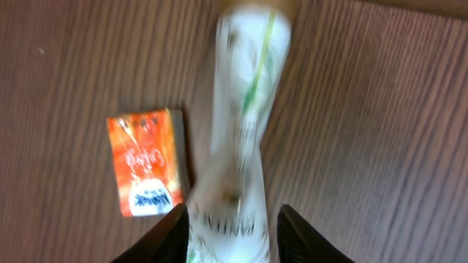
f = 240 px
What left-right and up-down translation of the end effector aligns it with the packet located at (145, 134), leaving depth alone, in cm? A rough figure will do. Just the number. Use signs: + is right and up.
[-6, 0]
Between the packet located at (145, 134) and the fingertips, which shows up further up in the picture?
the packet located at (145, 134)
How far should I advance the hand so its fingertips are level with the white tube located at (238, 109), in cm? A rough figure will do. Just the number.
7
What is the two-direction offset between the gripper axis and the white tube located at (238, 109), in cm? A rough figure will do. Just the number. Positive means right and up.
[0, 2]
